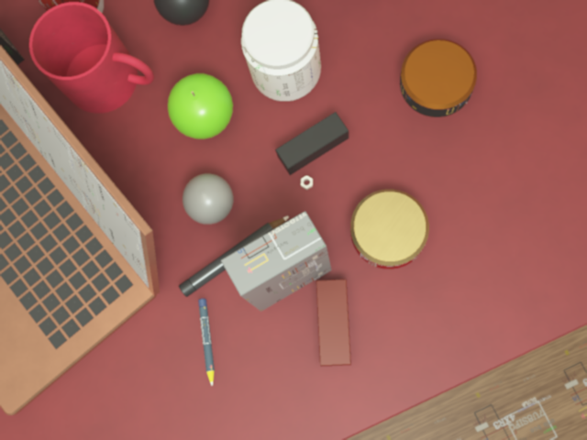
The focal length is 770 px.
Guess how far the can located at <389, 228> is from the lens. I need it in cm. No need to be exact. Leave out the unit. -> 83
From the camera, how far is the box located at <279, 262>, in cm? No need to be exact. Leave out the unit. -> 71
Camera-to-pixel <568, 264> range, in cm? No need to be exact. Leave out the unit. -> 84
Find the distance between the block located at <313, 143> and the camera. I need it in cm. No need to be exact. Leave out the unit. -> 86
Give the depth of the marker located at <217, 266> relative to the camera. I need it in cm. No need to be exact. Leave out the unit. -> 85
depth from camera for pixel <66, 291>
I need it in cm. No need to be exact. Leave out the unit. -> 86
